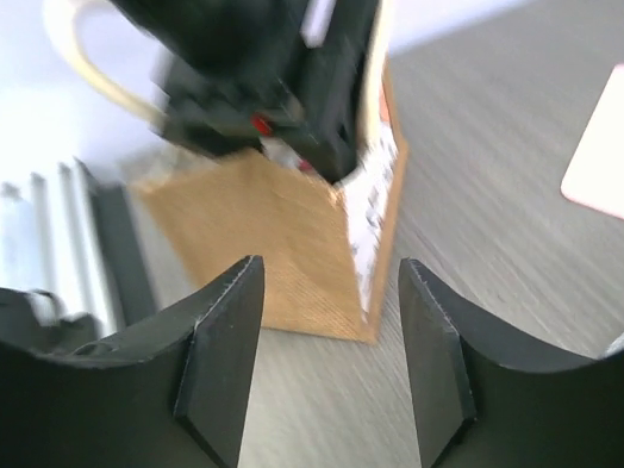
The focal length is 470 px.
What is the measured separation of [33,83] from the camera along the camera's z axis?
46.4 centimetres

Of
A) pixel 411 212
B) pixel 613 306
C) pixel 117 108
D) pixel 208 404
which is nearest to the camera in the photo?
pixel 208 404

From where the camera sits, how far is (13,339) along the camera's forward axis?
257mm

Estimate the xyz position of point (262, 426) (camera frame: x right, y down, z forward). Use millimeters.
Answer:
(-35, 138, 341)

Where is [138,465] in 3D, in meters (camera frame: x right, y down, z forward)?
(-0.024, 0.032, 0.067)

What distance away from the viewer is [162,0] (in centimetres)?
17.3

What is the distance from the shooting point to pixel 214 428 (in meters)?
0.098

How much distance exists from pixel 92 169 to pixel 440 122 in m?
0.404

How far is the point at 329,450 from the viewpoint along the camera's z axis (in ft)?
1.061

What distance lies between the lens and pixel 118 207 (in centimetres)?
51.9

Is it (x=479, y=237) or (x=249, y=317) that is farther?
(x=479, y=237)

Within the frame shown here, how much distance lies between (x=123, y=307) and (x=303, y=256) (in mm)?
217

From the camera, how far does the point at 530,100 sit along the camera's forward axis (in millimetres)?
503

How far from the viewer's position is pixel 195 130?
24.7cm

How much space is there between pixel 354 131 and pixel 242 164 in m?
0.065

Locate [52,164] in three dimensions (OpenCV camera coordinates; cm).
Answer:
(-28.9, -7.8, 53.1)

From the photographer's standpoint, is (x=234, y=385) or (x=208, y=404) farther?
(x=234, y=385)

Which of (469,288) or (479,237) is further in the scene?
(479,237)

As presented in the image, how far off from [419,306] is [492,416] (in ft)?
0.175

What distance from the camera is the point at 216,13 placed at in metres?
0.185

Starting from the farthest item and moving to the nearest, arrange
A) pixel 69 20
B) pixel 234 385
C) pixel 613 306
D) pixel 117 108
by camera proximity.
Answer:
pixel 117 108, pixel 613 306, pixel 69 20, pixel 234 385

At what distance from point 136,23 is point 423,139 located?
361 mm
